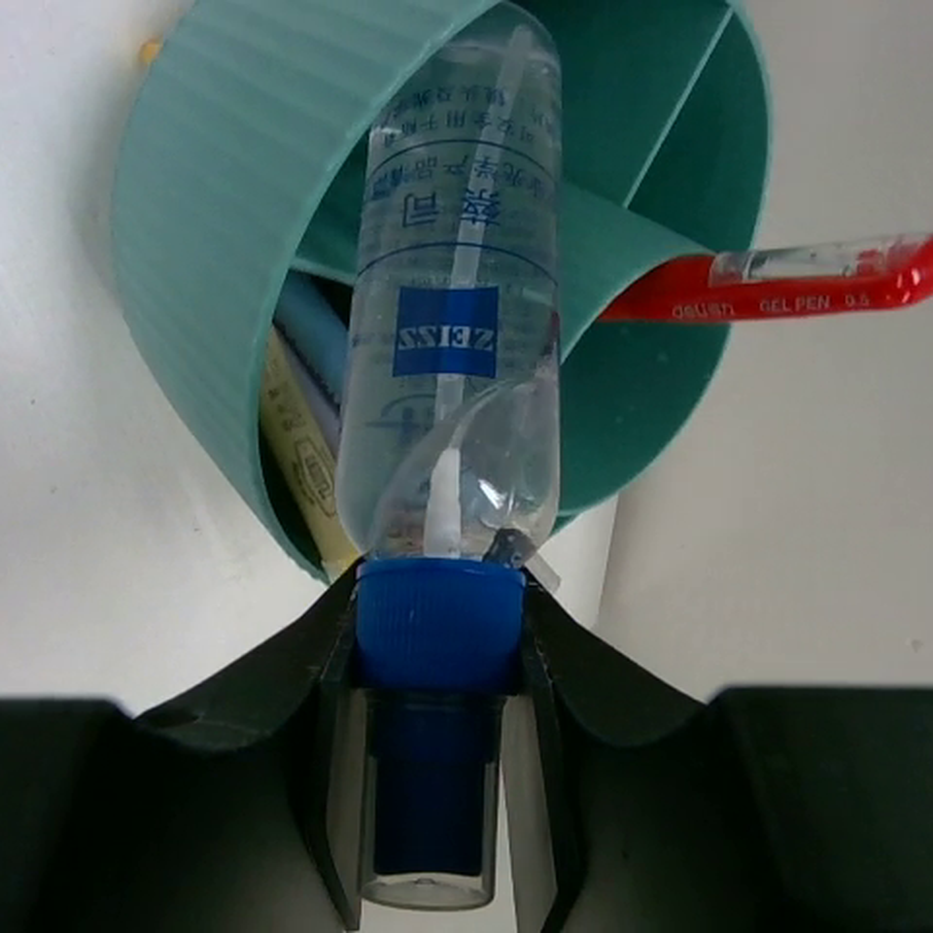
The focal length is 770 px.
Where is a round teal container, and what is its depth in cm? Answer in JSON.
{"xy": [241, 156], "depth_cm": 12.5}
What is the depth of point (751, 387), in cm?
35.6
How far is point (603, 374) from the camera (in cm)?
18.2
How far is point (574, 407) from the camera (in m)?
0.183
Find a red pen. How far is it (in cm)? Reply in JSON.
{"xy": [881, 273], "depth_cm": 10.9}
